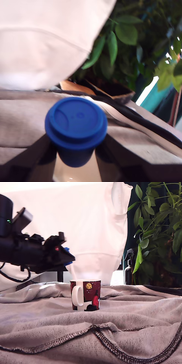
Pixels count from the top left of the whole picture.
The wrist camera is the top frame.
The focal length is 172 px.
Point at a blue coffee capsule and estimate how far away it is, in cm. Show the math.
Position in the image: (76, 126)
Edges: (48, 111), (97, 145)
Size in the image = √((97 − 48)² + (145 − 111)²) = 60 px
True size ≈ 3.1 cm
Depth = focal length × true size ÷ size in the image = 172 × 3.1 ÷ 60 = 8.9 cm
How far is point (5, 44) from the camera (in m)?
0.230
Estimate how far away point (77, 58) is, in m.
0.302
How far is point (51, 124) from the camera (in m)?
0.087
